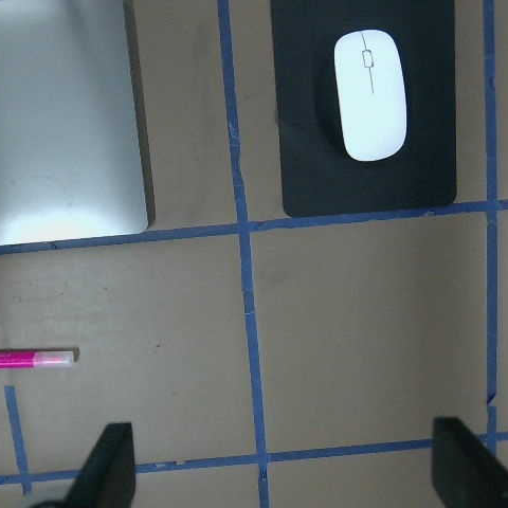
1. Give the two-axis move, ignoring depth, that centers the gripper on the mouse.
Right 9.7 cm and up 18.1 cm
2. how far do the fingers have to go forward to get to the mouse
Approx. 29.0 cm
